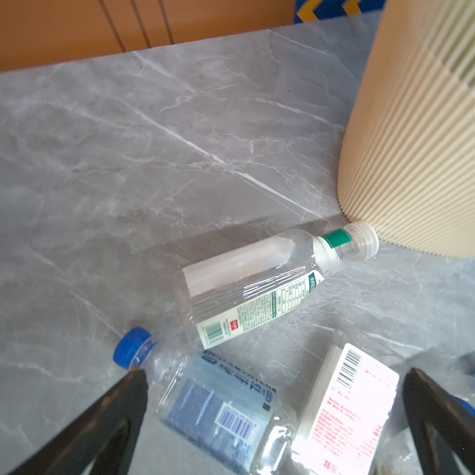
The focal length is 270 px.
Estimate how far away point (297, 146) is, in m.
0.357
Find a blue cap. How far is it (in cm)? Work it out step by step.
Location: (136, 345)
Opposite edges: (121, 339), (146, 358)
Size in pixels = √((146 - 121)² + (358 - 339)²) = 31 px
Real size ≈ 2.6 cm
Distance from the camera = focal length · real size / size in pixels = 270 · 2.6 / 31 = 22.6 cm
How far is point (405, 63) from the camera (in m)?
0.164
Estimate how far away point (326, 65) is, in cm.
40.9
